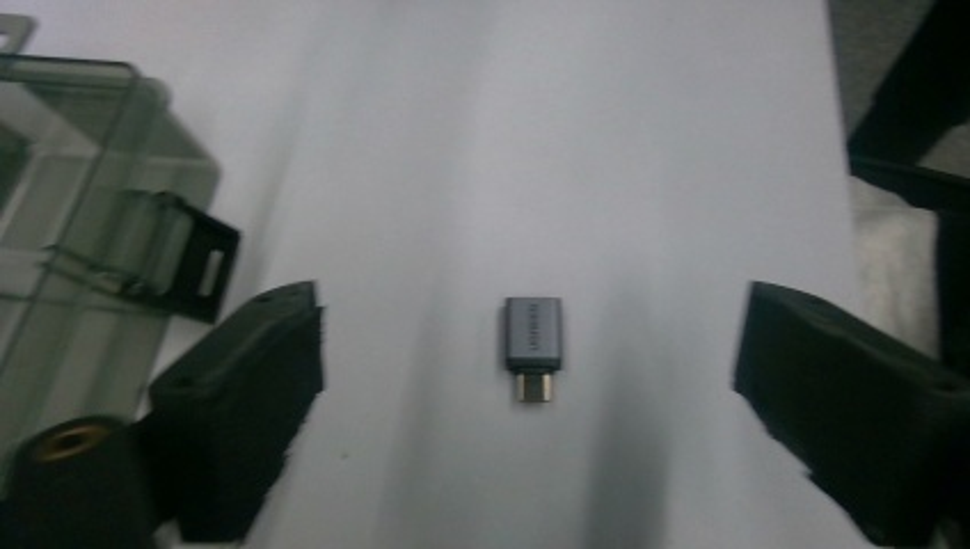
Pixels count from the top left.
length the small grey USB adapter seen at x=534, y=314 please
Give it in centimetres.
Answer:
2.6 centimeters
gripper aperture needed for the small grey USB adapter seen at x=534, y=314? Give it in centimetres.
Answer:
1.4 centimeters
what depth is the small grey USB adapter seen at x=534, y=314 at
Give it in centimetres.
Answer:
12.8 centimeters
